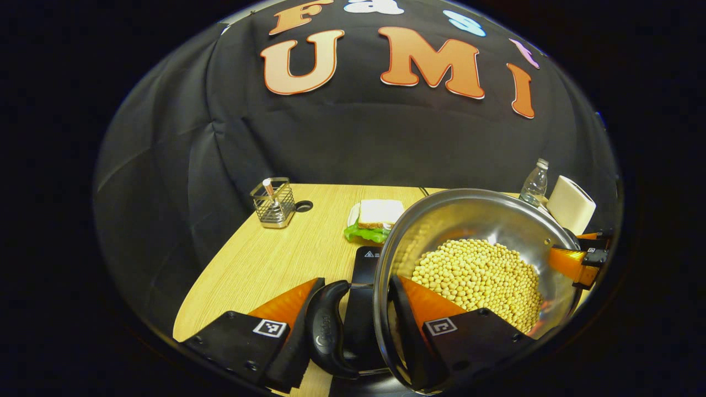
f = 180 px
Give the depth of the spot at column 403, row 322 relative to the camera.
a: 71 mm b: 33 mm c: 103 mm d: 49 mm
a
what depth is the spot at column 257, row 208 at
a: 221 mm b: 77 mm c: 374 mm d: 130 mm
c
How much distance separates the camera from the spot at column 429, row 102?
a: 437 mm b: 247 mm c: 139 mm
a
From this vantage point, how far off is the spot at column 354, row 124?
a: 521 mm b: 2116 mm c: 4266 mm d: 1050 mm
a
